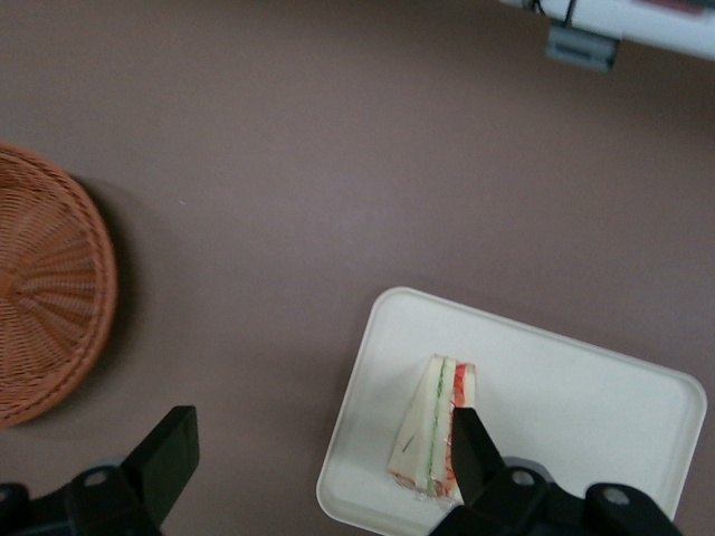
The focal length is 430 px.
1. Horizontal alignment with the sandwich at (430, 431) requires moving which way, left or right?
right
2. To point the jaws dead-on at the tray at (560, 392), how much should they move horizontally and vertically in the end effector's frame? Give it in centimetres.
23.0 centimetres to the right, then 12.5 centimetres down
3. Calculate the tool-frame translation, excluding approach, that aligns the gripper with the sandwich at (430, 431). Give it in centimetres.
8.9 centimetres to the right, then 16.5 centimetres down
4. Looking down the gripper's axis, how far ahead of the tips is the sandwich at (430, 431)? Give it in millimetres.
around 276 millimetres
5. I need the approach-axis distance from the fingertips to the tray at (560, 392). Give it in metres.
around 0.285 metres
